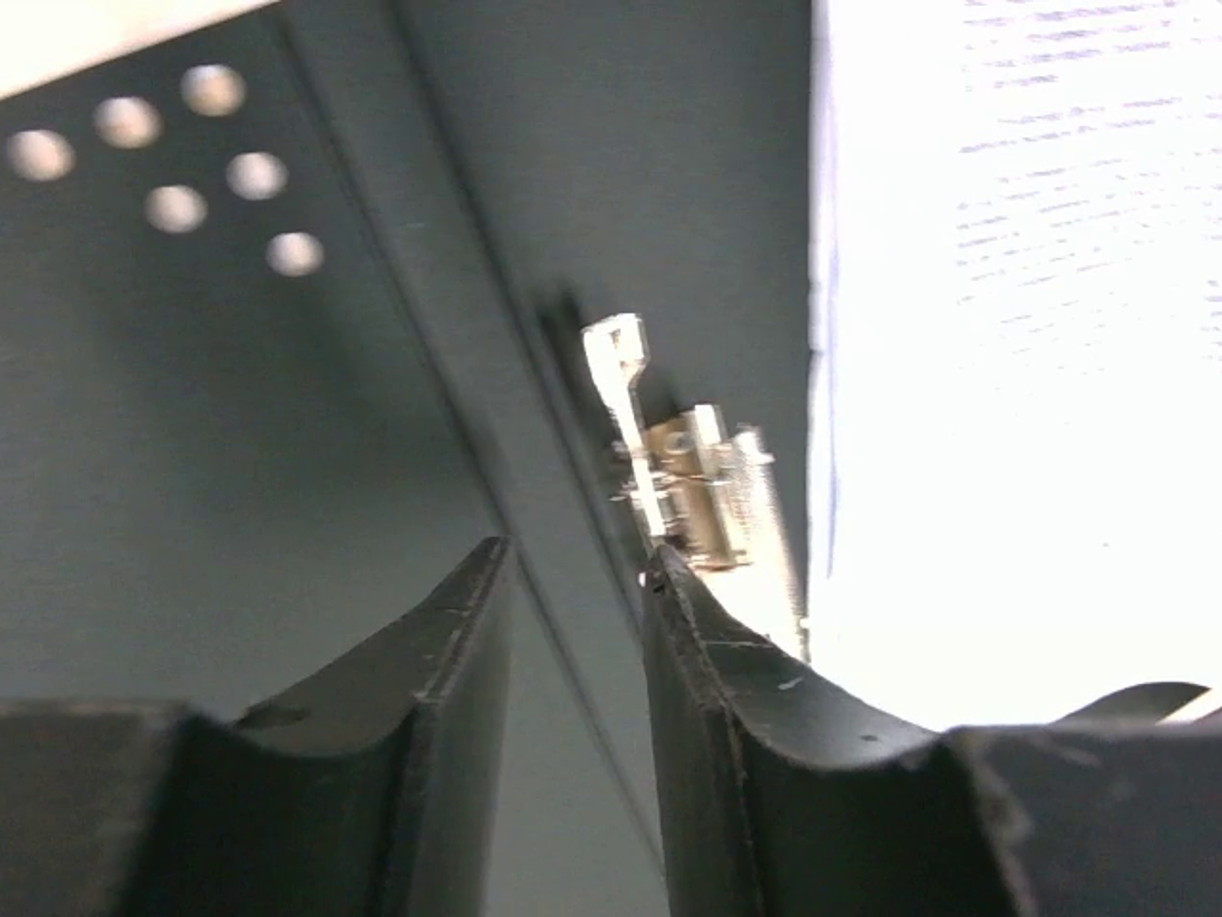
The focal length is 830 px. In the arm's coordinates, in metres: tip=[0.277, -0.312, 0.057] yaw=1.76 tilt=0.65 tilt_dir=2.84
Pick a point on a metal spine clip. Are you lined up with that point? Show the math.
Metal spine clip: at (697, 488)
Spot straight below the gripper: (510, 491)
Error right in the image ≈ 0.045 m
Error up in the image ≈ -0.004 m
Image right, in the arm's axes = (cos(yaw), sin(yaw)) = (cos(1.76), sin(1.76)) = (-0.188, 0.982)
Image up, in the arm's axes = (-sin(yaw), cos(yaw)) = (-0.982, -0.188)
Move = error right × image right + error up × image up = 0.045 × (-0.188, 0.982) + (-0.004) × (-0.982, -0.188) = (-0.005, 0.045) m
New position = tip + move = (0.277, -0.312) + (-0.005, 0.045) = (0.272, -0.267) m
Length of the move = √((-0.005)² + 0.045²) = 0.045 m
Lined up (within 0.02 m)? 0.045 ≥ 0.02, so no
